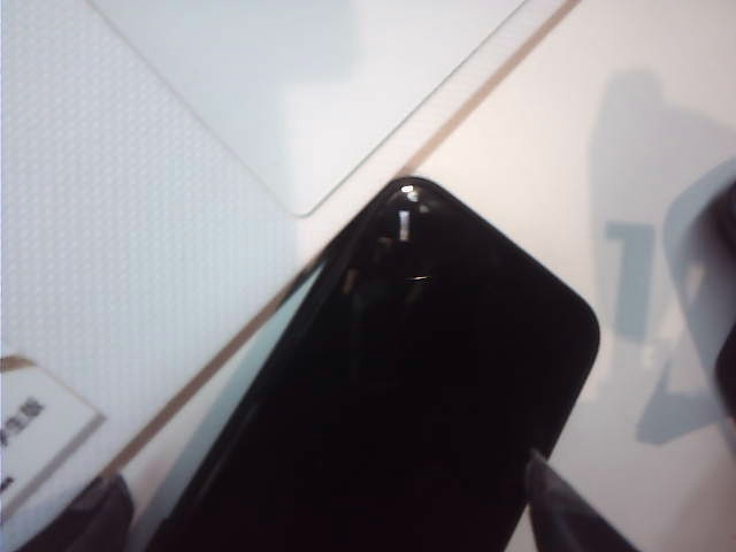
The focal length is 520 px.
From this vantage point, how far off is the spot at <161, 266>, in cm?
The camera is 11.1 cm from the spot at <161, 266>.

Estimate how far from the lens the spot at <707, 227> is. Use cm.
I'd say 18.1 cm.

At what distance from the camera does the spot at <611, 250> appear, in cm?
It's roughly 16.5 cm from the lens.

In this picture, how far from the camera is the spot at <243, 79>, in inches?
Approximately 4.5 in.

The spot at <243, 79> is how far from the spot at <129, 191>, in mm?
Around 34 mm, point to point.

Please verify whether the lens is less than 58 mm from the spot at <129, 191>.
no

